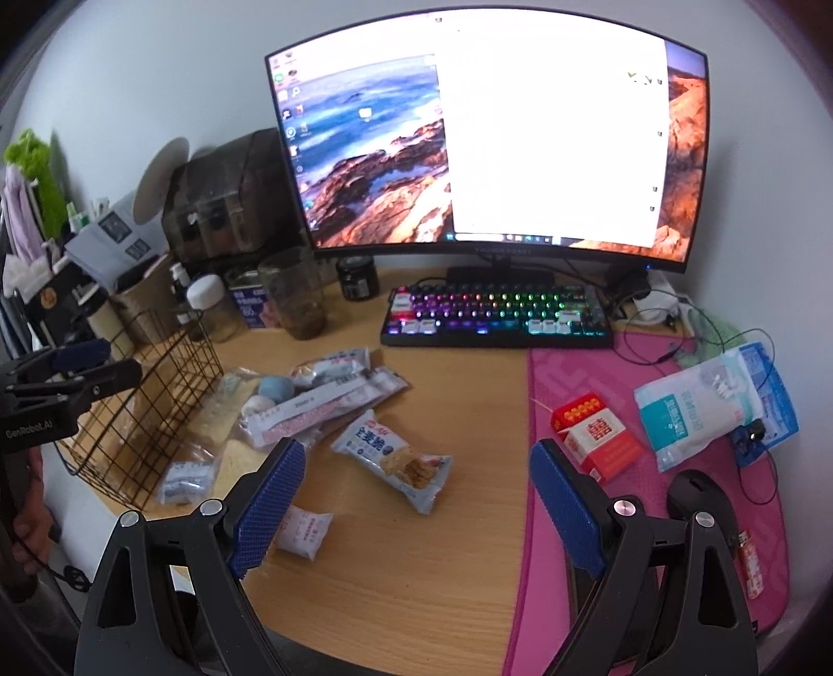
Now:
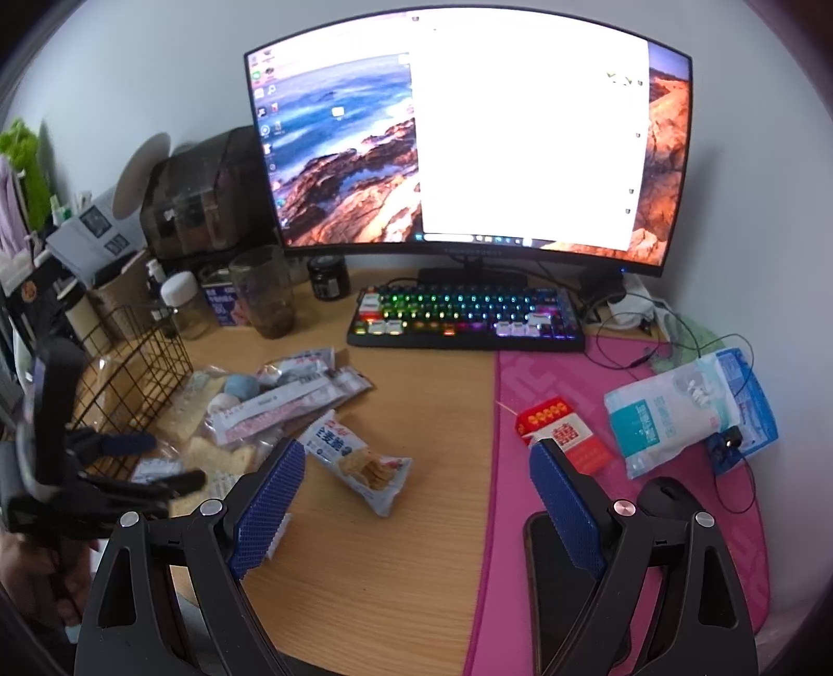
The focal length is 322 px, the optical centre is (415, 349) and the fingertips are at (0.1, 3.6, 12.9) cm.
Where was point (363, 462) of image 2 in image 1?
[405, 460]
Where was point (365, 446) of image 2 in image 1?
[406, 445]
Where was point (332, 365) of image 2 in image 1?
[368, 365]
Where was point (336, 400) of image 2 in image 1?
[374, 400]
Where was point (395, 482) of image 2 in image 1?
[436, 480]
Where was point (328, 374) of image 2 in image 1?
[364, 374]
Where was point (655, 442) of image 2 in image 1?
[683, 435]
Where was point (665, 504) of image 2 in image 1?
[693, 495]
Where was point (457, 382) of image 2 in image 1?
[492, 380]
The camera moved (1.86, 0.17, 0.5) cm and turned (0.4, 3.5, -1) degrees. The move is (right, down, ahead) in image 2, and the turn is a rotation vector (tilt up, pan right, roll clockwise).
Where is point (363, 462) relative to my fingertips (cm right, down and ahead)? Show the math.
Same point in image 1: (405, 460)
Lens distortion: too large to triangulate
Depth ≈ 26.5 cm
Right of the camera ≈ -4.5 cm
Down from the camera ≈ 9.8 cm
Offset = (right, down, depth) − fingertips = (-4.5, 9.8, 26.5) − (0.1, 3.6, 12.9) = (-4.6, 6.2, 13.6) cm
Between the fingers? no
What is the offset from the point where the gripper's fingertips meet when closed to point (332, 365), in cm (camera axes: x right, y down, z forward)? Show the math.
Same point in image 1: (368, 365)
Lens distortion: too large to triangulate
Depth ≈ 37.6 cm
Right of the camera ≈ -9.9 cm
Down from the camera ≈ 1.9 cm
Offset = (right, down, depth) − fingertips = (-9.9, 1.9, 37.6) − (0.1, 3.6, 12.9) = (-10.0, -1.7, 24.7) cm
Between the fingers? no
